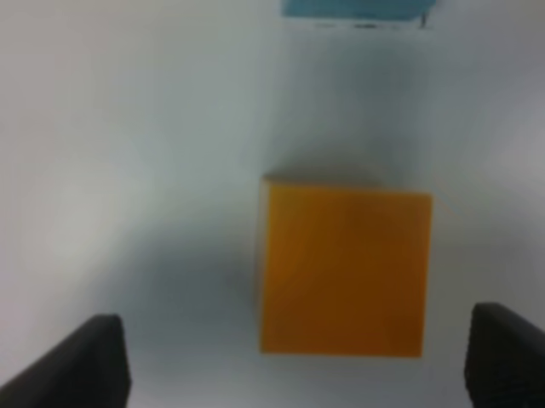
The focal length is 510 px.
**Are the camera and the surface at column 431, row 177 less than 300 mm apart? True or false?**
true

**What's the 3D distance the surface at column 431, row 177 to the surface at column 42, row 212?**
113 mm

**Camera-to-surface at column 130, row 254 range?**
147 mm

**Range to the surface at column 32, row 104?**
141 mm

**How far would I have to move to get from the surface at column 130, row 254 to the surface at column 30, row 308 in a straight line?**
32 mm

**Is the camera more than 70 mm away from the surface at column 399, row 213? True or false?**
true

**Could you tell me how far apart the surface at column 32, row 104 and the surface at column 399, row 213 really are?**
102 mm

